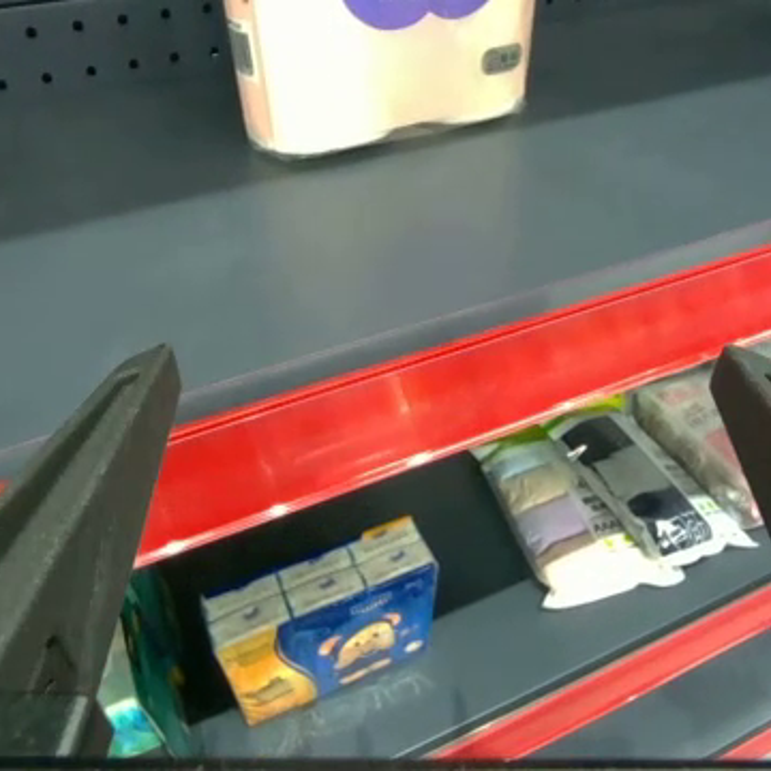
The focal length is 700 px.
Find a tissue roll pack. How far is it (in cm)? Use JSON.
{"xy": [363, 71], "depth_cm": 33.2}
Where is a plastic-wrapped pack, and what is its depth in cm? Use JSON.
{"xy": [585, 545], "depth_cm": 62.3}
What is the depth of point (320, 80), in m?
0.328
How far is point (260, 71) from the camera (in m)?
0.331
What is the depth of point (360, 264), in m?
0.284
